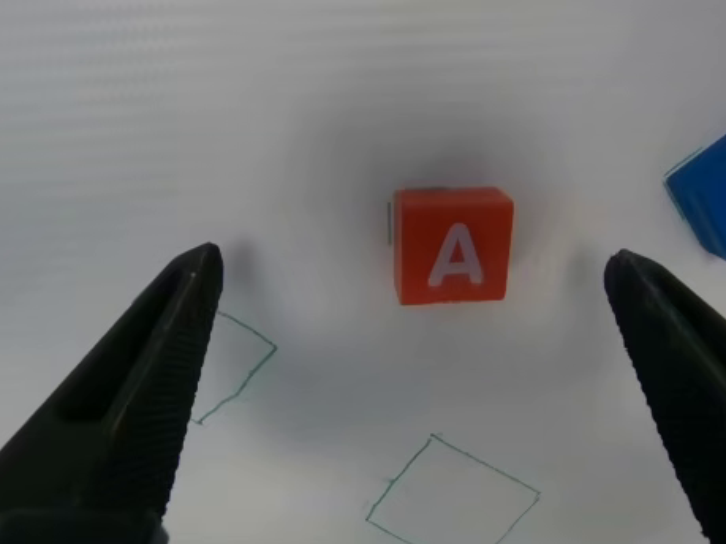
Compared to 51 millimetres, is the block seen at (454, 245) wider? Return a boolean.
False

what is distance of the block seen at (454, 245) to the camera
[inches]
About 5.3 inches from the camera.

